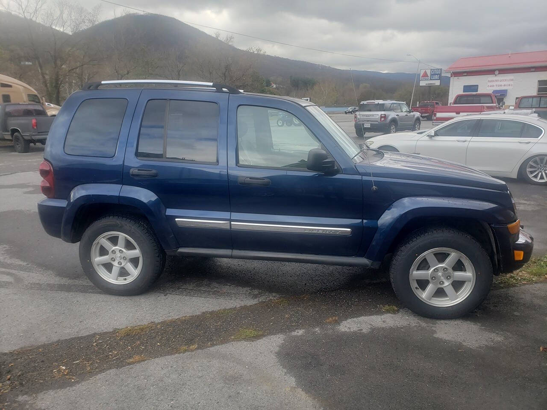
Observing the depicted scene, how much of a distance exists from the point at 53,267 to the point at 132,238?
1699 mm

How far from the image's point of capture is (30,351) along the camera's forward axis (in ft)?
11.4

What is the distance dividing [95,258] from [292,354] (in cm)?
227

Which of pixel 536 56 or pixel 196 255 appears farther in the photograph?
pixel 536 56

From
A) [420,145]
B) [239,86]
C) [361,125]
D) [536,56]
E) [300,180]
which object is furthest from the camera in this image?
[536,56]

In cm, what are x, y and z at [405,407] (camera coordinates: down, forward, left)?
(129, 282, -84)

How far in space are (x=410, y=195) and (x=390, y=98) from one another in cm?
3868

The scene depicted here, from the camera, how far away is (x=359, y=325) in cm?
387

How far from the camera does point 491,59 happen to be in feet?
127

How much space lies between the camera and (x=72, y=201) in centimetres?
423

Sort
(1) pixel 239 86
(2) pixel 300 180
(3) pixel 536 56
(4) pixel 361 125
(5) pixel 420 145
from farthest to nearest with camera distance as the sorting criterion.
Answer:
1. (3) pixel 536 56
2. (1) pixel 239 86
3. (5) pixel 420 145
4. (4) pixel 361 125
5. (2) pixel 300 180

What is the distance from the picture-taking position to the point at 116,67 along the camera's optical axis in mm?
36656

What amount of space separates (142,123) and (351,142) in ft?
7.12

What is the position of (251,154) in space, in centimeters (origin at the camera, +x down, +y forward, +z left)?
(-47, 414, 21)

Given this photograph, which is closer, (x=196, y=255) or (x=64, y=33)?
(x=196, y=255)

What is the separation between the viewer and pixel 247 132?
4188 mm

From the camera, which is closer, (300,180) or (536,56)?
(300,180)

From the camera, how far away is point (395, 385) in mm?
3045

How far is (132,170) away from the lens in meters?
4.17

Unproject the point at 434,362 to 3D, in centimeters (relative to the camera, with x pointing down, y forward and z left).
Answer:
(118, 332, -121)

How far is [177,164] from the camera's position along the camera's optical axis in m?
4.14

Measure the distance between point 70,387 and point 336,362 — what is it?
73.9 inches

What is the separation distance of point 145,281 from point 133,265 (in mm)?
213
